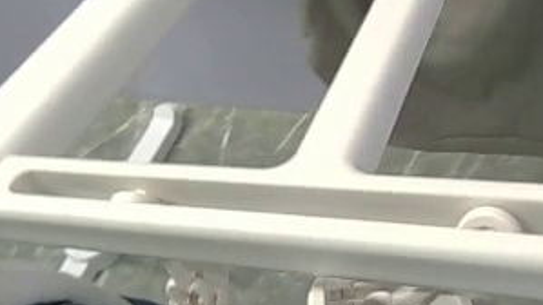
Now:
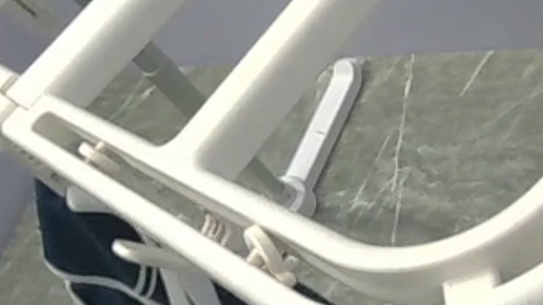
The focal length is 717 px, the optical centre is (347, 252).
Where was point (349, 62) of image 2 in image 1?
[170, 107]
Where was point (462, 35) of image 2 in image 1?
[281, 96]
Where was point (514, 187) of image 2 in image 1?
hidden
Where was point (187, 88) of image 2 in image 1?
out of view
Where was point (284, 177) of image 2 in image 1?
hidden
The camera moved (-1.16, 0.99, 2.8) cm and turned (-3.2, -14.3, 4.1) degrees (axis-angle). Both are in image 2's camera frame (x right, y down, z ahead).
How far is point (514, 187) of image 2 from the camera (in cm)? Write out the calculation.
Match in image 1: hidden, so can't triangulate
Depth ≈ 67.5 cm
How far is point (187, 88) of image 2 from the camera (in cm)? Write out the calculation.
Match in image 1: out of view, so can't triangulate
Depth ≈ 59.8 cm
